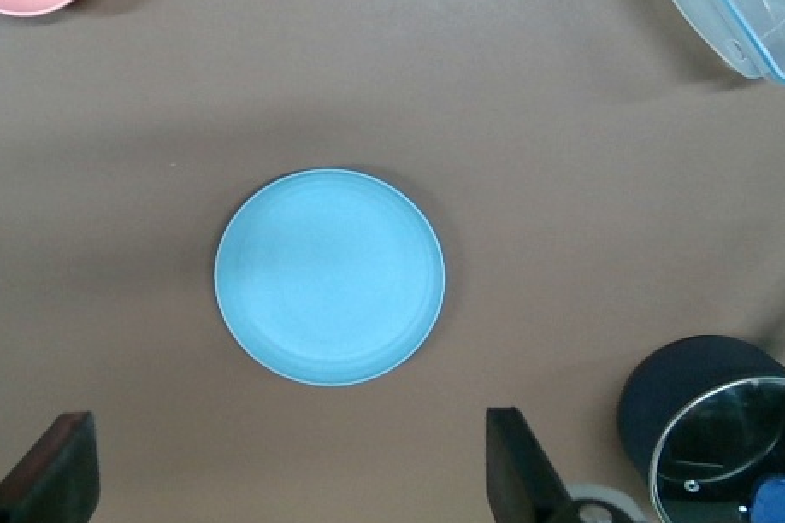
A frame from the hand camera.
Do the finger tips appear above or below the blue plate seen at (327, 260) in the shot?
Below.
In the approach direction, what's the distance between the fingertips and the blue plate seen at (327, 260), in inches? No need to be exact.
17 inches.
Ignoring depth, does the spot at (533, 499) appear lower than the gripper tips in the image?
Yes.
